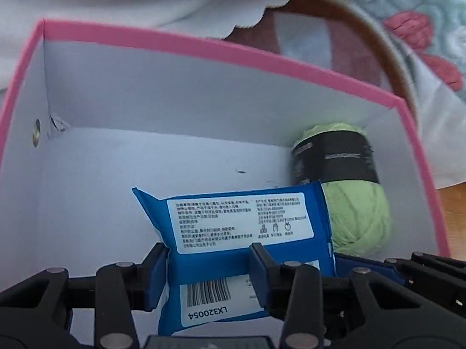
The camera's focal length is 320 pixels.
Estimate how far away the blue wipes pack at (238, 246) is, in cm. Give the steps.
True span ≈ 6.7 cm
Edges: (228, 192), (251, 318)
Span in the image = √((251 − 228)² + (318 − 192)²) = 128 px
Depth = focal length × true span / span in the image = 320 × 6.7 / 128 = 16.8 cm
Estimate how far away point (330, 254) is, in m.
0.179
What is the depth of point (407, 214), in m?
0.226
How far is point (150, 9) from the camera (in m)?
0.253
